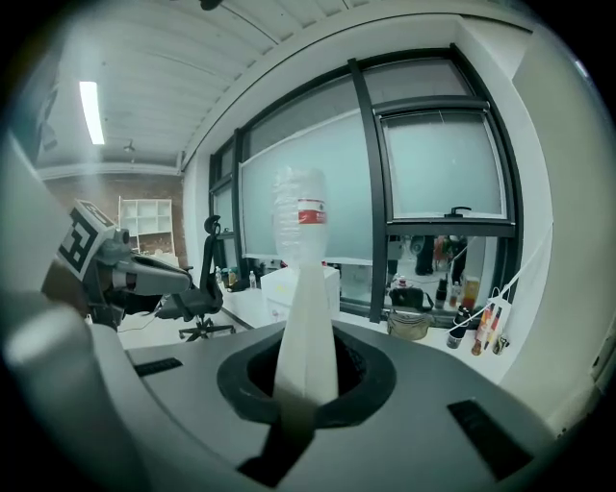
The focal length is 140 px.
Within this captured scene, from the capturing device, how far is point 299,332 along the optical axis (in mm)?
71

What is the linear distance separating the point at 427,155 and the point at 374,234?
0.639m

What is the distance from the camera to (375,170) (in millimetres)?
825

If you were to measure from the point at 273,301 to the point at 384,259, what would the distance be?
69.7 centimetres

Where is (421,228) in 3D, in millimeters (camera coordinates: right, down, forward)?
(661, -104, 742)

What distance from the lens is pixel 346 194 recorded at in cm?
101.6

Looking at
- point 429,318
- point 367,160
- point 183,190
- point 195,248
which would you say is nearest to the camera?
point 429,318

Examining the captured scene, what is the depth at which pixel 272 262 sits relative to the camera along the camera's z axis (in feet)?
5.229

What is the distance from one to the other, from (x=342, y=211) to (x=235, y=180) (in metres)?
1.509

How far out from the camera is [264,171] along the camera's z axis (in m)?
1.468

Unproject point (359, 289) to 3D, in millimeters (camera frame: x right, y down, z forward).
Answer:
(412, 370, 1155)

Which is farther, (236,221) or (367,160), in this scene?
(236,221)

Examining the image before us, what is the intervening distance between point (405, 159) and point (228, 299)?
86.97 inches

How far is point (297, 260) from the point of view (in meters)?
0.611

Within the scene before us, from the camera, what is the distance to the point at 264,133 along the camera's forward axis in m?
1.464

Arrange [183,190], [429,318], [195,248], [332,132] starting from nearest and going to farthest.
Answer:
[429,318]
[332,132]
[195,248]
[183,190]

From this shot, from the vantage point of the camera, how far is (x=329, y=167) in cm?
106.0

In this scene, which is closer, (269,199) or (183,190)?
(269,199)

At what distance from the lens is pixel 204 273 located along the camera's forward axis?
103.5 cm

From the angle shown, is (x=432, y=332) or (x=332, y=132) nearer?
(x=432, y=332)

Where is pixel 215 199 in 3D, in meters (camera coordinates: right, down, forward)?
(-1.661, -0.811, 2.213)

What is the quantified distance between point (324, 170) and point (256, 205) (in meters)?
0.907

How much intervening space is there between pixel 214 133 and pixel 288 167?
85.22 inches
